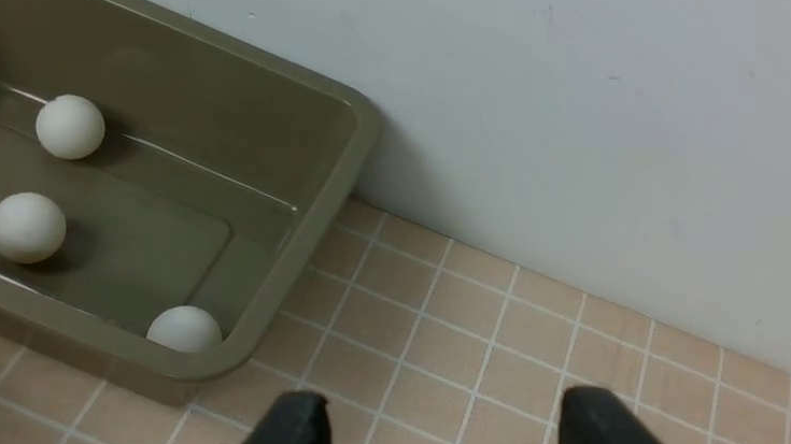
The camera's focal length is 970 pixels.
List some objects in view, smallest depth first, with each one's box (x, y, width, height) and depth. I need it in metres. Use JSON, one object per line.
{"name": "white ball", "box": [146, 305, 77, 48], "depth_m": 0.523}
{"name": "white ball", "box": [36, 95, 69, 65], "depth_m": 0.604}

